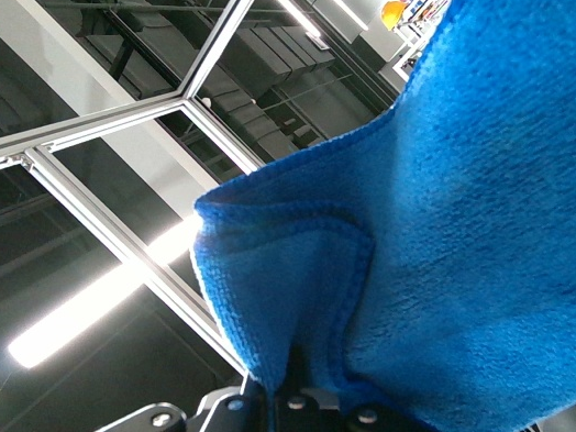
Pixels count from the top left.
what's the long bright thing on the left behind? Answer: a metal frame bar
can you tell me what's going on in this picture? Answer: a gripper at the bottom is holding up a fuzzy blue cloth, with a metal frame, bright strip lights and a dark industrial-looking ceiling above it.
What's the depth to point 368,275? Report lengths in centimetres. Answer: Around 14.2 centimetres.
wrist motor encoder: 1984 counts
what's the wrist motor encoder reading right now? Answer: it's reading 1984 counts.
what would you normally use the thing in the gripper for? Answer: drying or wiping things
